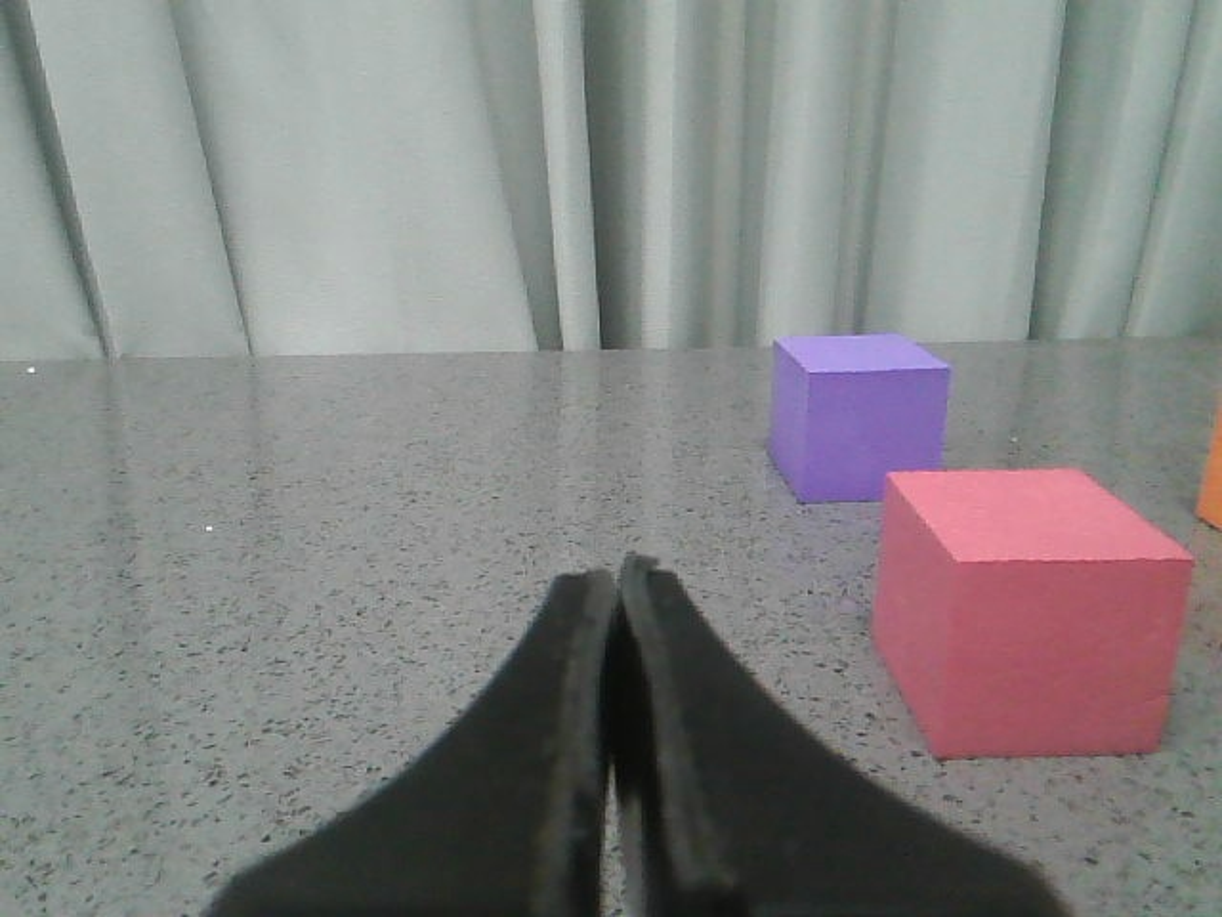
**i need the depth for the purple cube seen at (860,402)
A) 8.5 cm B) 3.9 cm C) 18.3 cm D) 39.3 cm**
D

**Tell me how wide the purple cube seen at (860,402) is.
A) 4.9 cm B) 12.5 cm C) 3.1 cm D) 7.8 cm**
D

